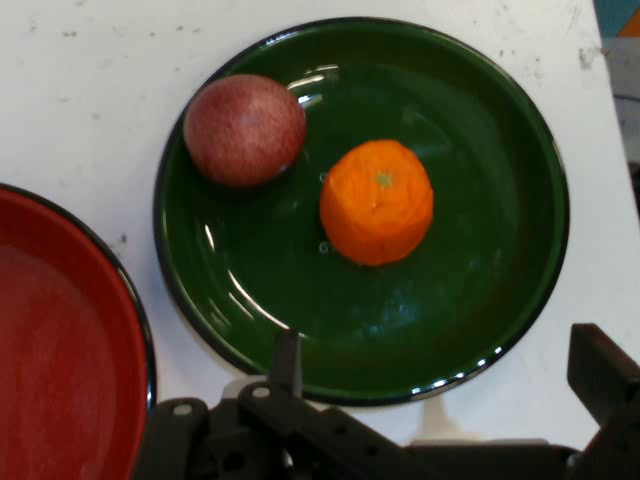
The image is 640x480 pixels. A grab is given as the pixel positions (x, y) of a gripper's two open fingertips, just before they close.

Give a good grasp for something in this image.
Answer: [[303, 198], [447, 222]]

